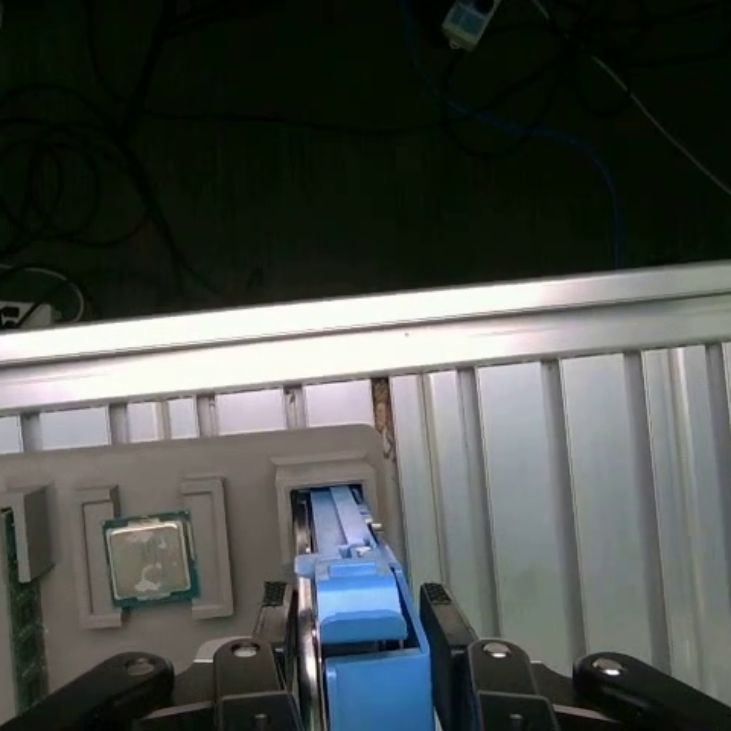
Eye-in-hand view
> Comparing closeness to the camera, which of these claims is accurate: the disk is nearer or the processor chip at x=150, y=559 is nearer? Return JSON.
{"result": "the disk is nearer"}
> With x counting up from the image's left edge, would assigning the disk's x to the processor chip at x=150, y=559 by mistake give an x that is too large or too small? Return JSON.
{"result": "too large"}
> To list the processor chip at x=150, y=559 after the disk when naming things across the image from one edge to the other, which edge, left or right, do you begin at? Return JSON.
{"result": "right"}
